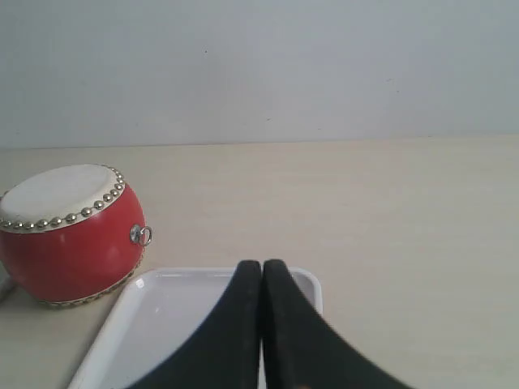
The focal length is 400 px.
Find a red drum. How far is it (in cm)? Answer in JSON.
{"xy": [70, 235], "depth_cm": 34.9}
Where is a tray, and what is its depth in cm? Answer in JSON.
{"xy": [139, 323], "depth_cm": 36.1}
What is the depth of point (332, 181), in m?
0.545
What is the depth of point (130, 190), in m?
0.407
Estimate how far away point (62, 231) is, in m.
0.346
